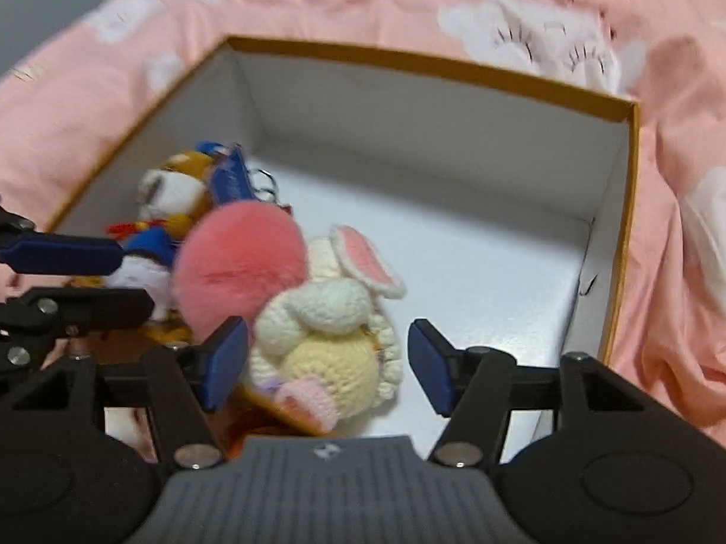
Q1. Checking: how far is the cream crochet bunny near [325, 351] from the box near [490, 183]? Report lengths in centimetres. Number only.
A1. 18.2

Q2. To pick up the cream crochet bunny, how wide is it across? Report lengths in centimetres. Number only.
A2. 7.6

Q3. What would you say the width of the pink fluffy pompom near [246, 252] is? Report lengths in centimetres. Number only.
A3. 7.6

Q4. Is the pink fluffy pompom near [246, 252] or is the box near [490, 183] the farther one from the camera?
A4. box

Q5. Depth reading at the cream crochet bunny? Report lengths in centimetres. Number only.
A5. 21.1

